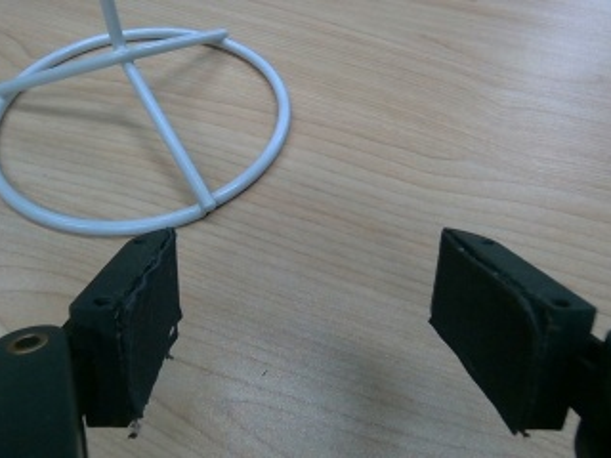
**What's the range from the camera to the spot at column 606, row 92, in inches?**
About 8.8 inches.

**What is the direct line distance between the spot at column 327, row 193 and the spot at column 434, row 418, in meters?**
About 0.088 meters.

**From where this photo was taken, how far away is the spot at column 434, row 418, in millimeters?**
About 123 millimeters.

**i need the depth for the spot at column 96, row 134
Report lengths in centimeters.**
About 17.7 centimeters.

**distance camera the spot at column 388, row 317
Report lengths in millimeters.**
About 140 millimeters.

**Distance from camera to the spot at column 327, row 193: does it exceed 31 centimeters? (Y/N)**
N.

